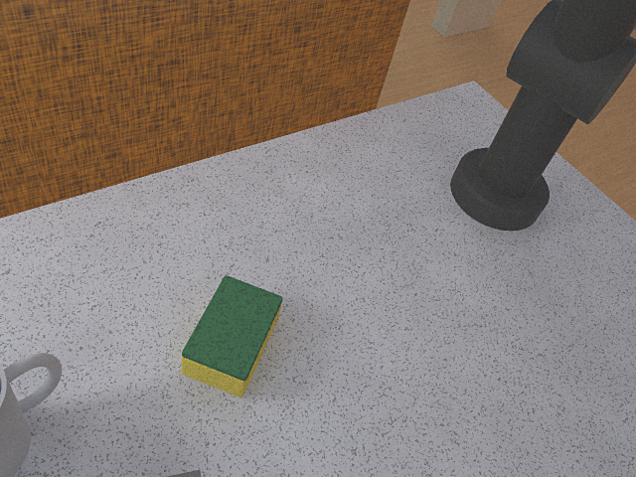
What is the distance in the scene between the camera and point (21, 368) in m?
0.416

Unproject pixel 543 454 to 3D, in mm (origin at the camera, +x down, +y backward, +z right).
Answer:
(193, -533, 201)

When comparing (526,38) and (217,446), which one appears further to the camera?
(526,38)

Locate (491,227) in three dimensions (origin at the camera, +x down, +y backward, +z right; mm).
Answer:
(-13, -702, 204)

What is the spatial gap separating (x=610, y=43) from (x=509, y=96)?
2.079 meters

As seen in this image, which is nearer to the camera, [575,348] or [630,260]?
[575,348]

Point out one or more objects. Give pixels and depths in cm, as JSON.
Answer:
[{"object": "mug", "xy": [12, 413], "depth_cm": 40.9}, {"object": "sponge", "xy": [232, 336], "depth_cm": 50.8}]

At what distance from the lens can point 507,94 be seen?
8.216 ft

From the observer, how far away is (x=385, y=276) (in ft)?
2.069

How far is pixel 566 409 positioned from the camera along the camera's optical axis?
0.567m

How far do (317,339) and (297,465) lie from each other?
121 millimetres

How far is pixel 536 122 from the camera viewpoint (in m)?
0.619

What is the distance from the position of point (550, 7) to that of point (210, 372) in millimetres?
460

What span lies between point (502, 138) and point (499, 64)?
2.183m

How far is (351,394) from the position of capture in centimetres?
53.6

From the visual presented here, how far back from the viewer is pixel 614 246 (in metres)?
0.726

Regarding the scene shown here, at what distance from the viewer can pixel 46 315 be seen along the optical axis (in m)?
0.531

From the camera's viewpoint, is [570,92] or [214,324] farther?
[570,92]
